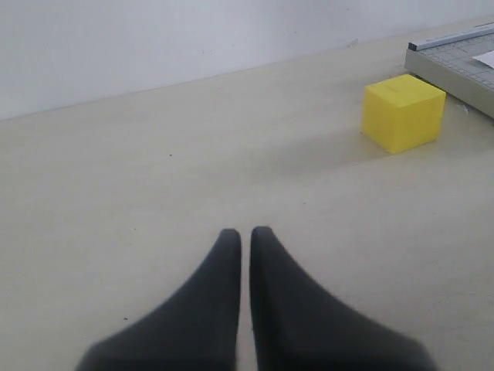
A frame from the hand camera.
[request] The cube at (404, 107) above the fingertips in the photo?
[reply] Yes.
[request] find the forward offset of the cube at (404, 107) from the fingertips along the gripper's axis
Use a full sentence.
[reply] The approach-axis offset between the TCP and the cube at (404, 107) is 29 cm.
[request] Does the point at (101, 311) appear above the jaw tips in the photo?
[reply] No.
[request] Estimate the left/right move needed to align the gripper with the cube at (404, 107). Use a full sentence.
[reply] In the left-right direction, the cube at (404, 107) is displaced from the claw by 16 cm right.
